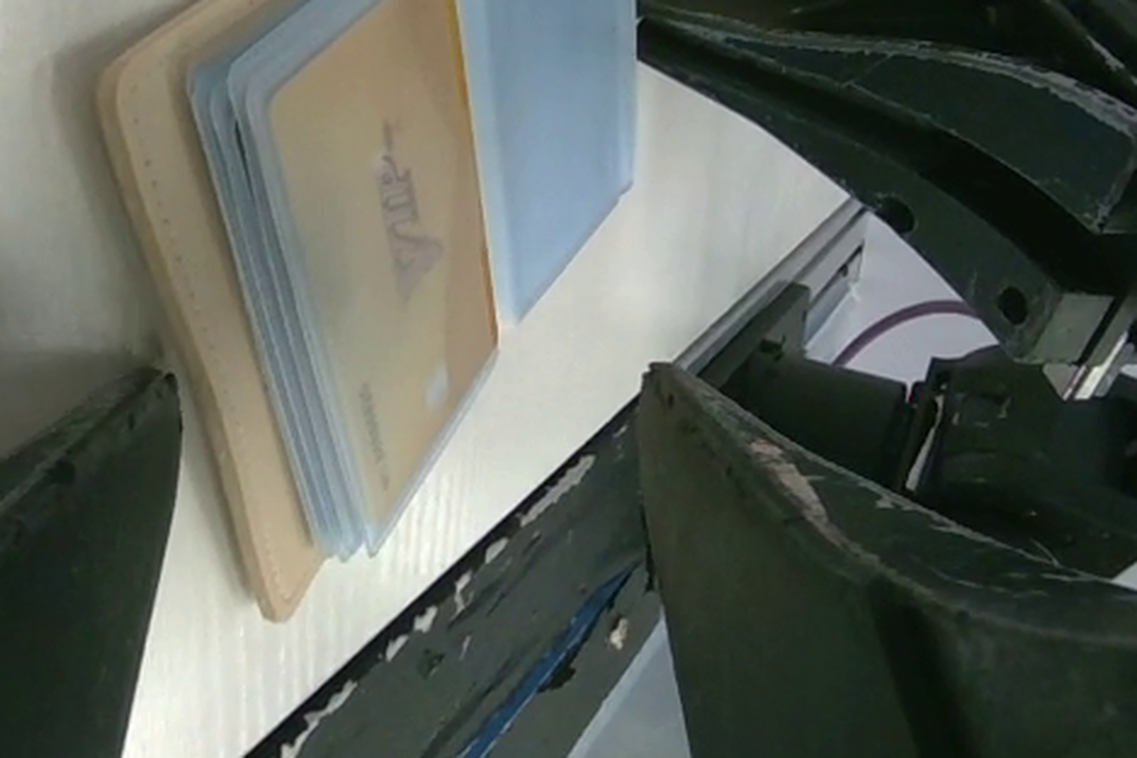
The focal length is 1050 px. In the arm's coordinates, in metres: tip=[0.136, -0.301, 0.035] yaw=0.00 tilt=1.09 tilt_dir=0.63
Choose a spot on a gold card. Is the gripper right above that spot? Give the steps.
Gold card: pixel (372, 137)
Where the gripper would land: (297, 363)
Error right in the picture ~ 0.016 m
Error up in the picture ~ 0.031 m
Picture right, in the arm's axes = (cos(yaw), sin(yaw)) = (cos(0.00), sin(0.00)) = (1.000, 0.000)
Picture up, in the arm's axes = (-sin(yaw), cos(yaw)) = (0.000, 1.000)
Move = error right * picture right + error up * picture up = 0.016 * (1.000, 0.000) + 0.031 * (0.000, 1.000) = (0.016, 0.031) m
Goal = tip + move = (0.136, -0.301) + (0.016, 0.031) = (0.152, -0.270) m
Distance to move = sqrt(0.016**2 + 0.031**2) = 0.035 m
Lined up (within 0.02 m)? 0.035 >= 0.02, so no
